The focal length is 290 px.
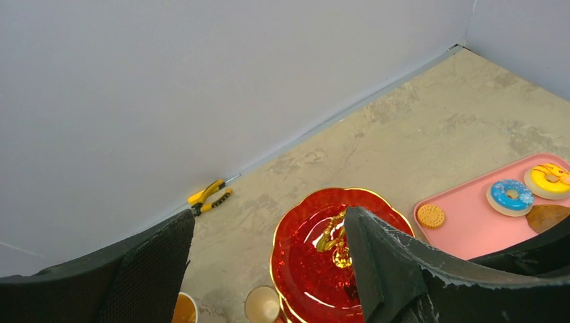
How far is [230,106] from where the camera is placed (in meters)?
0.606

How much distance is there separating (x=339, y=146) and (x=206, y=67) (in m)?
0.347

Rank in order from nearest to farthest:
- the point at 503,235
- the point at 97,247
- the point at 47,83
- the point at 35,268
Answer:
the point at 47,83 → the point at 503,235 → the point at 35,268 → the point at 97,247

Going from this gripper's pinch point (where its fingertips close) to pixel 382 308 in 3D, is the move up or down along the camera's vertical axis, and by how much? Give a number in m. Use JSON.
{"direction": "down", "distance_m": 0.028}

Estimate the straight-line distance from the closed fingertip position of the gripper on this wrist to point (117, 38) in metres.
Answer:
0.441

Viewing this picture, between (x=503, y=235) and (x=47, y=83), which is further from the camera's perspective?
(x=503, y=235)

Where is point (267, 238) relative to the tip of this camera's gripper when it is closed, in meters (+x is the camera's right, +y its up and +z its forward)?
(-0.037, -0.130, 0.456)

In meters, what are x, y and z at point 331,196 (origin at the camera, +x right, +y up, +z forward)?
(0.051, -0.040, 0.354)

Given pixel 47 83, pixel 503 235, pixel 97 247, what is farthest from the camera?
pixel 97 247

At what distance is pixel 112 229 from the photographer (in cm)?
66.8

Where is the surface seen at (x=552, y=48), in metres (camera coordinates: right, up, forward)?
(0.586, 0.258, 0.637)

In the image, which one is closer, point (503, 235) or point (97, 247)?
point (503, 235)

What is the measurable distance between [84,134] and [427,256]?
58.6 cm

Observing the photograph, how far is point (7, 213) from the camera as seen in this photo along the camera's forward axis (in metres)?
0.529

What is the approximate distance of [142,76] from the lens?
0.488 m

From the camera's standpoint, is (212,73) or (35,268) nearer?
(212,73)

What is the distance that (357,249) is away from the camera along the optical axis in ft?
0.453

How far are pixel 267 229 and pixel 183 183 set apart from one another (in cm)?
23.2

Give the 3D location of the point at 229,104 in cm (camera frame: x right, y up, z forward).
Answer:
(-12.4, 12.4, 60.2)

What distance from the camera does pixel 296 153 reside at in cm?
71.3

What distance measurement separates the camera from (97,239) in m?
0.670

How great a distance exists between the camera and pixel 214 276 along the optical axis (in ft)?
1.914

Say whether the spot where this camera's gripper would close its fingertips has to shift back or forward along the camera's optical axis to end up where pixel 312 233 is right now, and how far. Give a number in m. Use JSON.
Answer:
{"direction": "forward", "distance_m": 0.191}

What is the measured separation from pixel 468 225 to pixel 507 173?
0.465 feet

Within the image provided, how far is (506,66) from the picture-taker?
744 mm

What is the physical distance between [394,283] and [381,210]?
25.0cm

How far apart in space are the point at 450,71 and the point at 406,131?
0.763 feet
